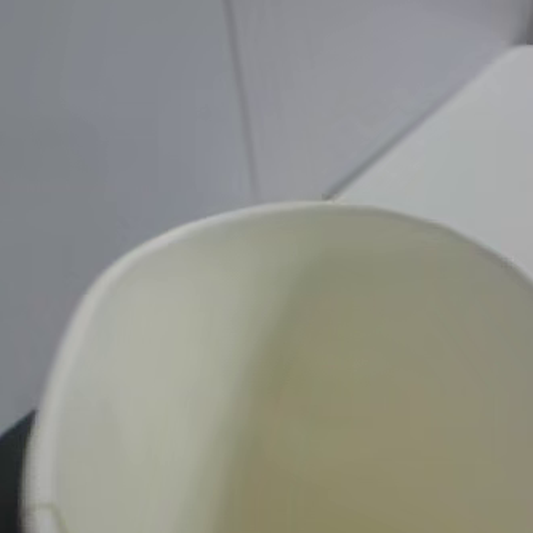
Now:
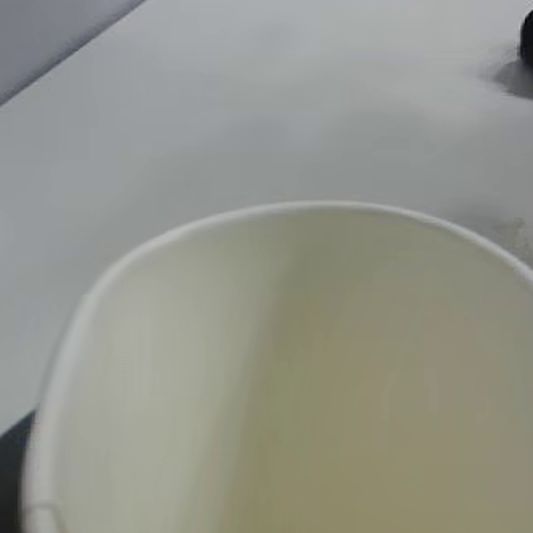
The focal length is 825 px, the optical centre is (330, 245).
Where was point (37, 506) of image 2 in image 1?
on the gripper
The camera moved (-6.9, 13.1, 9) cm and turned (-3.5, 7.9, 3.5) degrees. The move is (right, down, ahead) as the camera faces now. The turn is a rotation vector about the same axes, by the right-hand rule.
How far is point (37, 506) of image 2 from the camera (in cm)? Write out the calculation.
Same point in image 1: it moves with the camera, so can't triangulate
Depth by eye ≈ 8.9 cm
